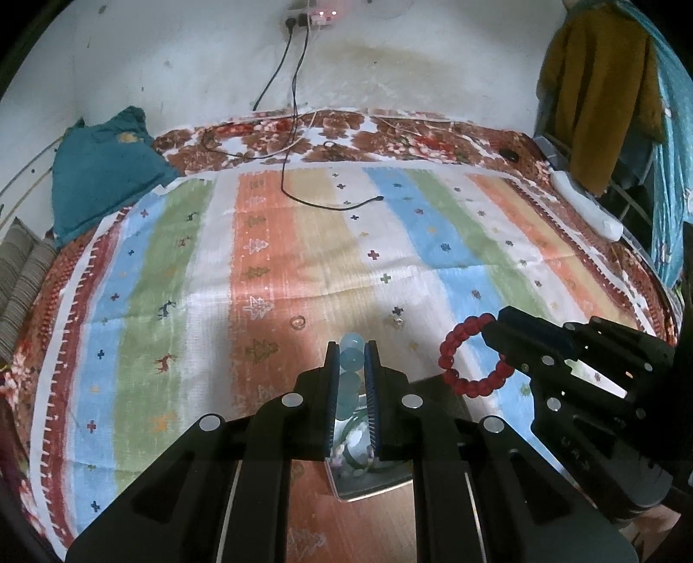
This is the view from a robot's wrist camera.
<question>distance from camera to the point at <439, 122>?</question>
<answer>~89.0 cm.</answer>
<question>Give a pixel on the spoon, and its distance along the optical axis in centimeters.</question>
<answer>Not in the image.</answer>
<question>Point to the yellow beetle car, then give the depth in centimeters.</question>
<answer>No yellow beetle car in this image.</answer>
